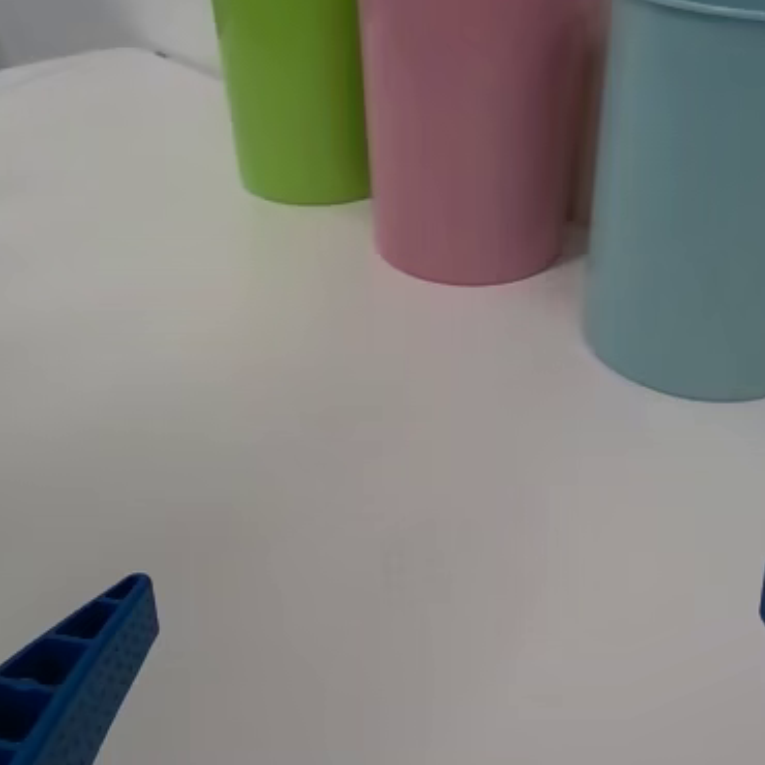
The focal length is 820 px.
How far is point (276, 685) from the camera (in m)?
0.33
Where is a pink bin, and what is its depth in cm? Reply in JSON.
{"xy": [472, 96], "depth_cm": 51.1}
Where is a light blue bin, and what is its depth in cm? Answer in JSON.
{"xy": [755, 178], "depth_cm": 40.4}
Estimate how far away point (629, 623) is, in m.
0.36
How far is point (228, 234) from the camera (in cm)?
65.0
